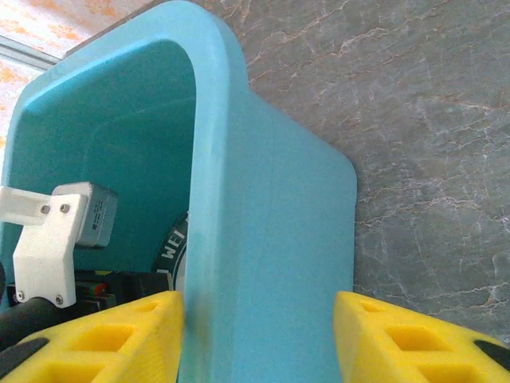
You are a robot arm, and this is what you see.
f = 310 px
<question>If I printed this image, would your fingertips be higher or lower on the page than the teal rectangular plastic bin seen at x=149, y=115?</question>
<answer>lower</answer>
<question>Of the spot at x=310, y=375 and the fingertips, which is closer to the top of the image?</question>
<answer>the fingertips</answer>
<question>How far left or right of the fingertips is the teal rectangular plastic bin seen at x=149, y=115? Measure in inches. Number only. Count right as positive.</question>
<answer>-3.1</answer>
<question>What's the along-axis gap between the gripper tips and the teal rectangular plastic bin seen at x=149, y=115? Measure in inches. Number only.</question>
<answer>6.2</answer>
